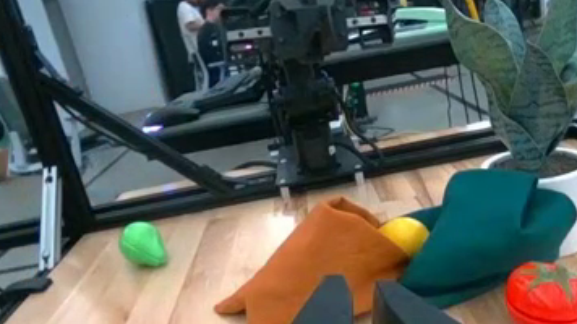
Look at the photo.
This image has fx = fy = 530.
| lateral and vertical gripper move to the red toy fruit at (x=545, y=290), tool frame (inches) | 5.9 to the right, then 4.6 down |
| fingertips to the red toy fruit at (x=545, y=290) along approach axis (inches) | 8.5 |
